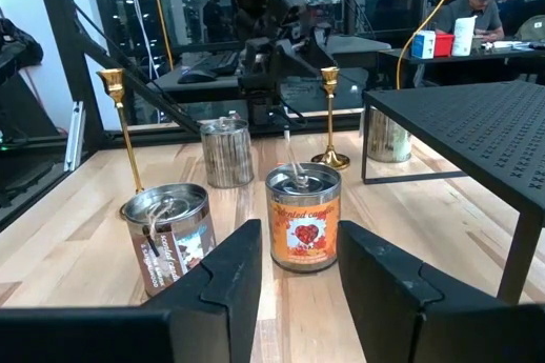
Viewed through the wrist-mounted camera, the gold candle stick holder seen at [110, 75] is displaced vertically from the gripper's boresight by 1.0 inches up.
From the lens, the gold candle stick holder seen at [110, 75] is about 16.0 inches away.
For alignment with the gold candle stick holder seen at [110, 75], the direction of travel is left.
